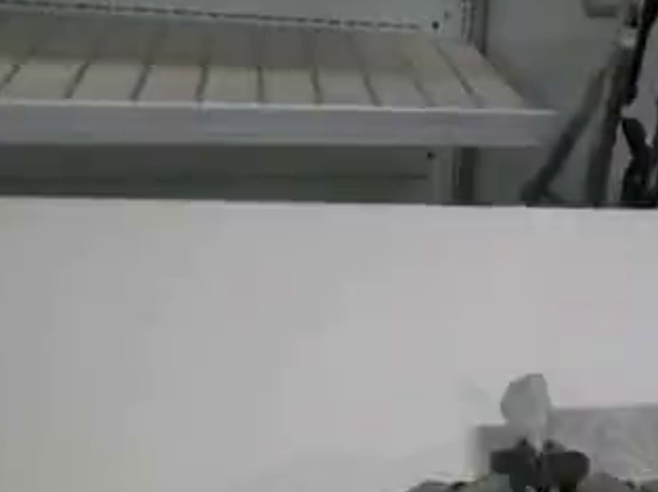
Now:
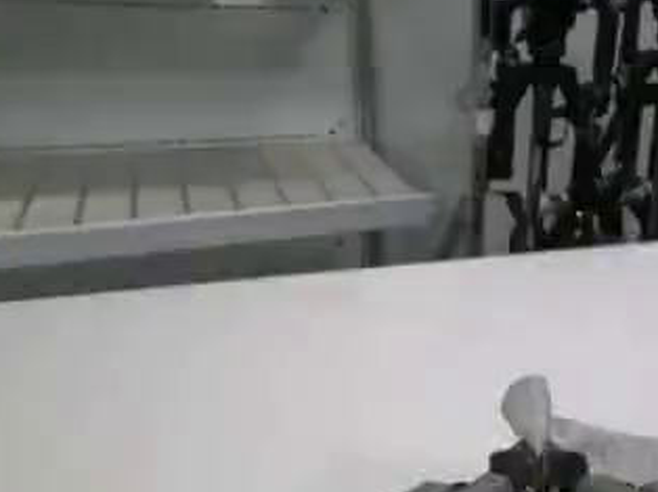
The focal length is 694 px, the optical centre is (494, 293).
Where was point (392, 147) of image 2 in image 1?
[504, 51]
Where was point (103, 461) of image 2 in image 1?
[55, 490]
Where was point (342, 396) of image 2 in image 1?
[430, 414]
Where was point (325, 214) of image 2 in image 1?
[420, 122]
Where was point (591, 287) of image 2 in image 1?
out of view
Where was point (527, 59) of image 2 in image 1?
out of view
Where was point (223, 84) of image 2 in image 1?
out of view
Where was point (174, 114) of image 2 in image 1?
out of view
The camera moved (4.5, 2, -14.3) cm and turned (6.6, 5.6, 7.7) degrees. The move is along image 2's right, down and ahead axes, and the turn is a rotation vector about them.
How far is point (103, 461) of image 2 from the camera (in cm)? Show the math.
Match in image 1: (55, 490)
Lens distortion: small
Corrected for the turn = (55, 490) rotated by (-6.6, -5.6, -7.7) degrees = (-30, 668)
Shift in y = 668 - 461 = 207 px
Pixels from centre = 668 - 293 = 375 px
Depth = (focal length * move down - pixels from centre * move ahead) / shift = (694 * 2 - 375 * (-14.3)) / 207 = (1388 - (-5362.5)) / 207 = 6750.5 / 207 = 32.6 cm
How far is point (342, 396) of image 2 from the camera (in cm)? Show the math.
Match in image 1: (430, 414)
Lens distortion: small
Corrected for the turn = (430, 414) rotated by (-6.6, -5.6, -7.7) degrees = (381, 513)
Shift in y = 513 - 396 = 117 px
Pixels from centre = 513 - 293 = 220 px
Depth = (focal length * move down - pixels from centre * move ahead) / shift = (694 * 2 - 220 * (-14.3)) / 117 = (1388 - (-3146)) / 117 = 4534 / 117 = 38.8 cm
